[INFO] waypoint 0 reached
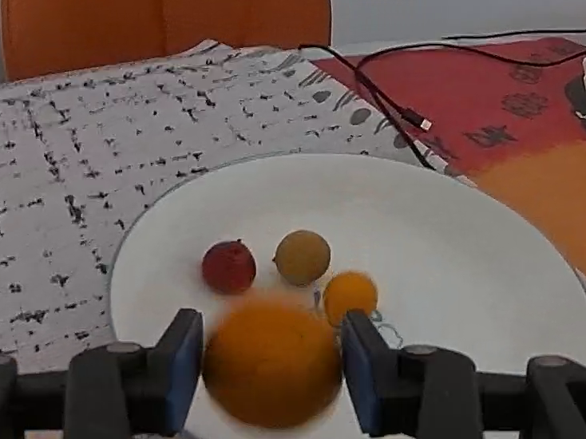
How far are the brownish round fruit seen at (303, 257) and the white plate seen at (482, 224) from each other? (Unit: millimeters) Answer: 99 millimetres or so.
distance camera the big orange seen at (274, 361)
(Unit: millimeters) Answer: Somewhere near 124 millimetres.
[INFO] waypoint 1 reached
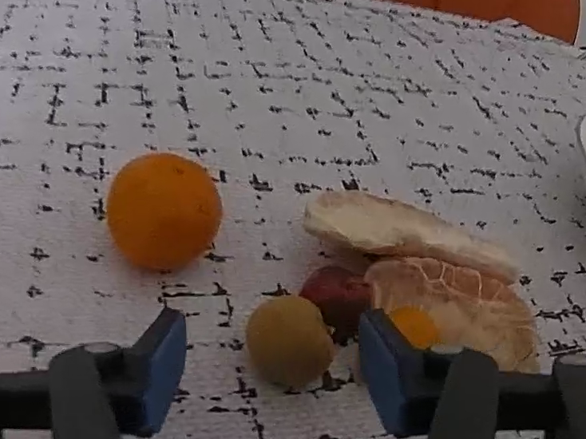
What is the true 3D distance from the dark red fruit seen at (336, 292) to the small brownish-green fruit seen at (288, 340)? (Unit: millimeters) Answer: ~30 millimetres
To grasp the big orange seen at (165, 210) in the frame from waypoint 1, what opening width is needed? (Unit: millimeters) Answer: roughly 40 millimetres
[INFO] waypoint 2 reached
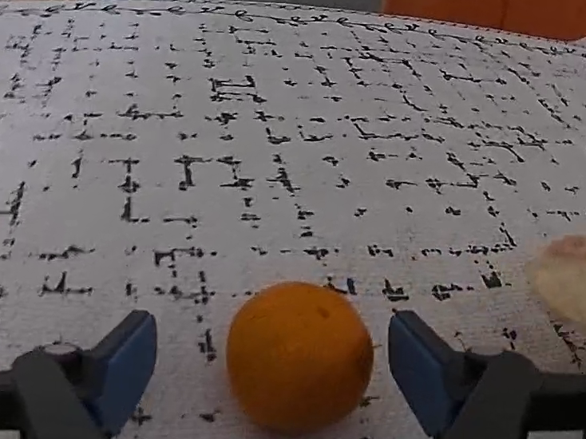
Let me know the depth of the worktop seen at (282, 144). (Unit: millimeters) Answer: Approximately 277 millimetres.
